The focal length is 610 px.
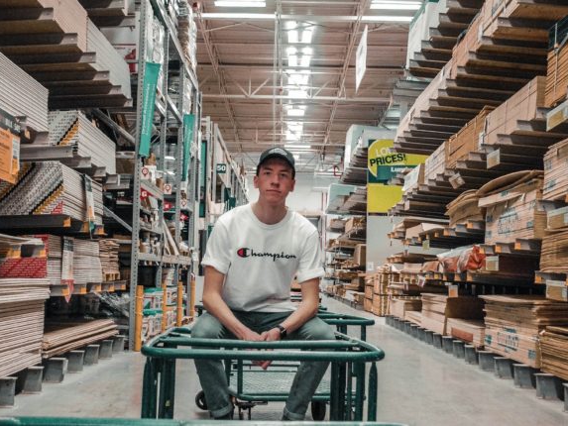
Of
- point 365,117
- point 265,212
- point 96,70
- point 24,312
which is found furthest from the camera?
point 365,117

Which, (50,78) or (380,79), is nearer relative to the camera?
(50,78)

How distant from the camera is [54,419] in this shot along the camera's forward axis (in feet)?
3.91

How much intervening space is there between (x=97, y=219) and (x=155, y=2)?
2.66 m

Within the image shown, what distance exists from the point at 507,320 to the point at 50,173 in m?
3.91

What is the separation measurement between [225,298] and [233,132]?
913 inches

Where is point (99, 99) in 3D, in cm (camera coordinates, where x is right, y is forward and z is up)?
(-173, 563, 106)

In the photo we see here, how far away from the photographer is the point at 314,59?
1788cm

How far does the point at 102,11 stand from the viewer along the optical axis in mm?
5467

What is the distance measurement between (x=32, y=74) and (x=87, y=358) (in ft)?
8.02

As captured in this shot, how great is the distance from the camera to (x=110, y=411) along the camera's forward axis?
3419 millimetres

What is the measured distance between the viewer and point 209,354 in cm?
200

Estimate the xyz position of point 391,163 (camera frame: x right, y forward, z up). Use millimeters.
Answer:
(2153, 12584, 992)

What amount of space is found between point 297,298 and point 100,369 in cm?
193

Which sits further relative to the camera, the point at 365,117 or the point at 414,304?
the point at 365,117

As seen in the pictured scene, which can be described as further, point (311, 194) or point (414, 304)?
point (311, 194)

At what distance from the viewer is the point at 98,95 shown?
5.53m

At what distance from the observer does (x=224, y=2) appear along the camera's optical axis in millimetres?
13836

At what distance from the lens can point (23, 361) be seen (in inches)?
146

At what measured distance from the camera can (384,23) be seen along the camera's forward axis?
14.6 metres

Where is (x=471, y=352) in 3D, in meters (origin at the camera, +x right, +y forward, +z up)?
(1.80, 6.06, -1.34)

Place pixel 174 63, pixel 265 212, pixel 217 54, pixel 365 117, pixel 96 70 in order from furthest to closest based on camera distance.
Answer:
1. pixel 365 117
2. pixel 217 54
3. pixel 174 63
4. pixel 96 70
5. pixel 265 212

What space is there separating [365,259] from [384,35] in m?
5.89
